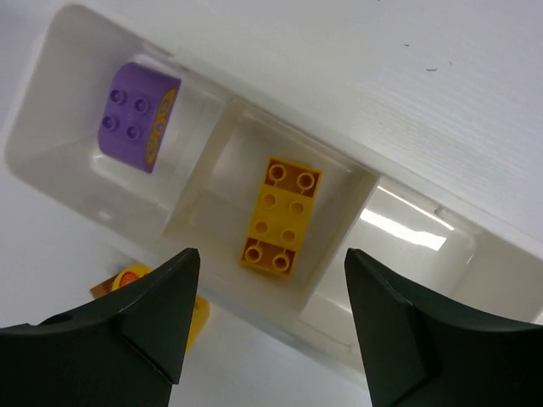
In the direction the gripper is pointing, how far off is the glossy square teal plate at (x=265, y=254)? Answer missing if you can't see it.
missing
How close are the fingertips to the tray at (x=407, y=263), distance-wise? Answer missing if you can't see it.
0.102 m
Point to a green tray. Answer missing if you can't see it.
missing
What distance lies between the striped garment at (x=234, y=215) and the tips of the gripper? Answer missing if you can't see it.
missing
